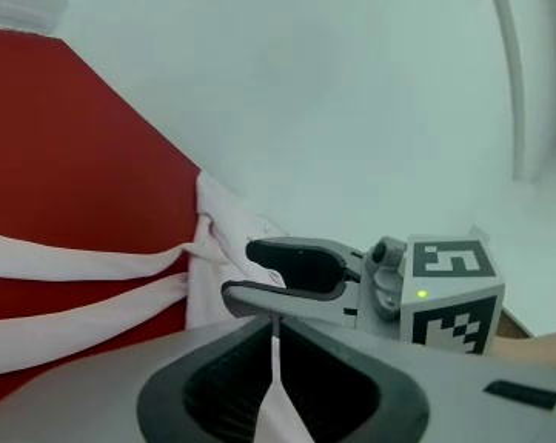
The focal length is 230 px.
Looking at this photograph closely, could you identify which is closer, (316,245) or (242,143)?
(316,245)

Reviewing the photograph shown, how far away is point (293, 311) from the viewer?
15.0 centimetres

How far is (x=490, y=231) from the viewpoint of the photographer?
114.1cm

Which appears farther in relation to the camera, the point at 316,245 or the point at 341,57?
the point at 341,57

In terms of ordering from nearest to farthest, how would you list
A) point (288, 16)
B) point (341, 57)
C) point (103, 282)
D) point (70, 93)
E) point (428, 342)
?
point (428, 342), point (103, 282), point (70, 93), point (288, 16), point (341, 57)

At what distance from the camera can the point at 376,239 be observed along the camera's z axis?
3.146ft

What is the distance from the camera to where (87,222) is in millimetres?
179

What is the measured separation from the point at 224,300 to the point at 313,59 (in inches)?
23.73

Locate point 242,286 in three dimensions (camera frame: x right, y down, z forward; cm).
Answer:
(-2.6, 4.8, 16.5)

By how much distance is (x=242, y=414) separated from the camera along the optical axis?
3.13 inches

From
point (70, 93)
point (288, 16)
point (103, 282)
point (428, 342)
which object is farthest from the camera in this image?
point (288, 16)

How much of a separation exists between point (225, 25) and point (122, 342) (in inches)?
23.57

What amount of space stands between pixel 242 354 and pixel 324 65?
0.656 metres

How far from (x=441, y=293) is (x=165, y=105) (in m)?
0.593

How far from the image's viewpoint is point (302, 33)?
0.470m

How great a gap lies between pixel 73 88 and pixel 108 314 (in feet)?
1.240

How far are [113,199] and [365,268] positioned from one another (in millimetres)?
271

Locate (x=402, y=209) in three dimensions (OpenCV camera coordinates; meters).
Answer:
(0.528, -0.044, 0.919)

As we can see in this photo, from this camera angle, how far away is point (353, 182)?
76.1 cm

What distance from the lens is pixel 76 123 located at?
0.783ft

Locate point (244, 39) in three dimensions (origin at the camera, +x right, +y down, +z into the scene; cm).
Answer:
(-7.8, -42.2, 44.5)

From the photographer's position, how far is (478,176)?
1006 mm

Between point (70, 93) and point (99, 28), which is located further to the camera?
point (99, 28)
